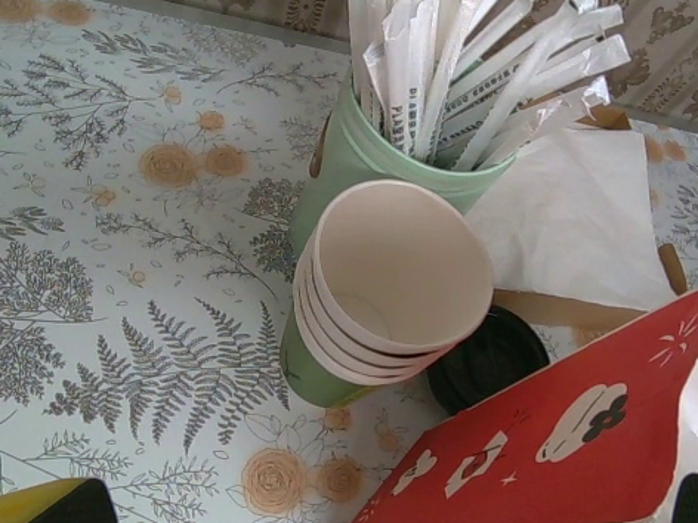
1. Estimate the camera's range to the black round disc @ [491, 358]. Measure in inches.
16.3in
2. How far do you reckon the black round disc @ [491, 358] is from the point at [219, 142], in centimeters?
26.6cm
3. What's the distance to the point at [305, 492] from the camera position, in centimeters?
35.3cm
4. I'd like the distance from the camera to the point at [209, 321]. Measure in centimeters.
38.8cm
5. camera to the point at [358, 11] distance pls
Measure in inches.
10.1in
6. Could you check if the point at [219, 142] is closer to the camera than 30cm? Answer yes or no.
no
